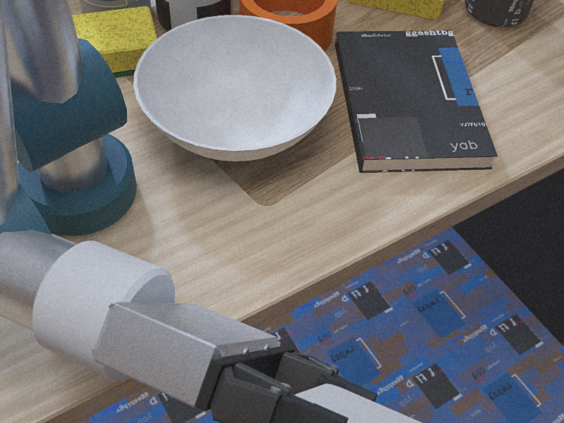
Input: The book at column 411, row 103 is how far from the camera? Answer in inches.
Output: 24.8 inches.
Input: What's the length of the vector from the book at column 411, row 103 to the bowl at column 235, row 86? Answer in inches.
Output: 6.7 inches.
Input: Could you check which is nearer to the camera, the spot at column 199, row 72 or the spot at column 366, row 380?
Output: The spot at column 199, row 72.
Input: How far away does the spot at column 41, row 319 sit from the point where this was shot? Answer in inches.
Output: 13.9 inches.
